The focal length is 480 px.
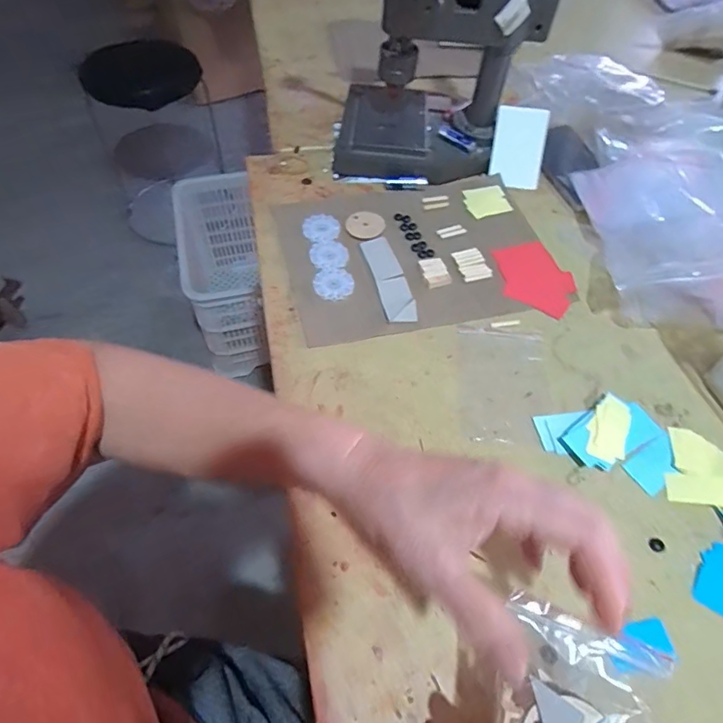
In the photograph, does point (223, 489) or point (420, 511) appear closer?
point (420, 511)

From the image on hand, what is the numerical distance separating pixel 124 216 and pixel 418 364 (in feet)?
5.05

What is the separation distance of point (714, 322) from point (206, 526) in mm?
995

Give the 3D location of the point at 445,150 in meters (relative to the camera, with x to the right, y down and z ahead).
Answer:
(0.103, -0.257, 0.590)

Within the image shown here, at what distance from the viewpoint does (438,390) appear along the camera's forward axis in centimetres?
42.2

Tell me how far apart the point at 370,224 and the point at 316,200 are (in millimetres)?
74

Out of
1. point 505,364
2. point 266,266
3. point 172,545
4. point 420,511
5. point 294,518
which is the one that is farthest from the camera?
point 172,545

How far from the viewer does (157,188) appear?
1.68 metres

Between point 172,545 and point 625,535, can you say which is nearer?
point 625,535

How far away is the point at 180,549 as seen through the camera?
3.405 ft

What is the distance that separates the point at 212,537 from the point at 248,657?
63.3 cm

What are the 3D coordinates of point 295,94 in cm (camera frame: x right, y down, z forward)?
(-9.4, -38.0, 69.0)

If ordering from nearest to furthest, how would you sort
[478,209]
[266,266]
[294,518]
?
[294,518] → [266,266] → [478,209]

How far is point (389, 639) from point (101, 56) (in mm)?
1528

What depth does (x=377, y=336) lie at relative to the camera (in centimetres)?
44.9

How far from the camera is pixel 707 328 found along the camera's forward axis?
47.5 cm

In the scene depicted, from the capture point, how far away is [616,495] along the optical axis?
1.222 ft

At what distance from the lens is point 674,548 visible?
35.2cm

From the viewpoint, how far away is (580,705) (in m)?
0.23

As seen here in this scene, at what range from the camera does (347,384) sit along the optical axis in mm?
420

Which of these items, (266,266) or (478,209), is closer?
(266,266)

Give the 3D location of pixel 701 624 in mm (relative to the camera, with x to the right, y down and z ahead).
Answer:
(229, 177, 325)

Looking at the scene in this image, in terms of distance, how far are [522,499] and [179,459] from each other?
21.5 cm
